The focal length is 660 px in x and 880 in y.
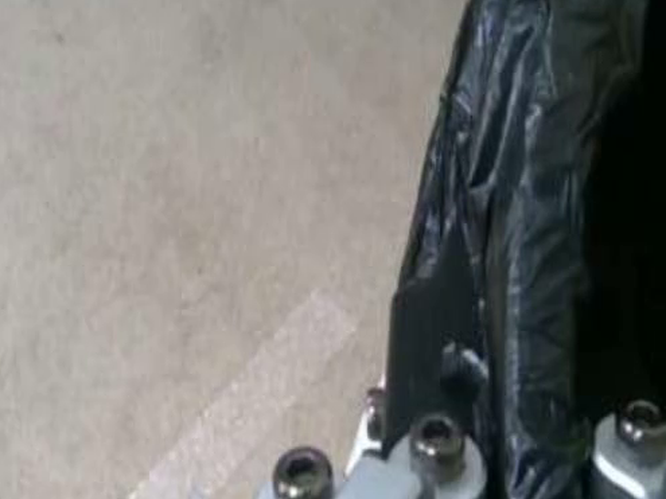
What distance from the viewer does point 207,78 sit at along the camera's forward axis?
0.624 m

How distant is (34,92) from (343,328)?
1.281ft

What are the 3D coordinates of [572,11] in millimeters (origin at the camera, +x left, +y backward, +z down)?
(-45, -121, -34)

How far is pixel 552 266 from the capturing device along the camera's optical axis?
0.109 meters

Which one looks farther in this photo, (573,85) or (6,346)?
(6,346)

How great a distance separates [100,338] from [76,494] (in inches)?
3.66

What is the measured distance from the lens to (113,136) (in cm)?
61.6

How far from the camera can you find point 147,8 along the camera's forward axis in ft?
2.276

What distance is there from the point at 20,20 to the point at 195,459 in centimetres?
46.5

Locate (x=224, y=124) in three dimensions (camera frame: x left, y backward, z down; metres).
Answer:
(0.092, -0.590, -0.081)

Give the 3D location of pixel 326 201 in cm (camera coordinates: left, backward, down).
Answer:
(0.3, -52.2, -2.8)

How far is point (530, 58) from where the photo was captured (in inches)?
4.80

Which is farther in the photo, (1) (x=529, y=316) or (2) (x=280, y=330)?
(2) (x=280, y=330)

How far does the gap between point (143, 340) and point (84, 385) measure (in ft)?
0.154

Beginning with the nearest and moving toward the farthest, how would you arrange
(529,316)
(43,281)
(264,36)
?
1. (529,316)
2. (43,281)
3. (264,36)

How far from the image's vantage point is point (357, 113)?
21.98 inches

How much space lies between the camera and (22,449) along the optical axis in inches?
19.08

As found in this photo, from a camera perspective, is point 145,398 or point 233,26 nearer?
point 145,398

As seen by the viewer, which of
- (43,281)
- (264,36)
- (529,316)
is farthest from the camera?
(264,36)

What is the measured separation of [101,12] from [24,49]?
0.265ft

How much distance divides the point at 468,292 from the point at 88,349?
17.43 inches

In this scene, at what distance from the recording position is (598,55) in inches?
4.66

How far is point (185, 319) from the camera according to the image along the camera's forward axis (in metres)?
0.503
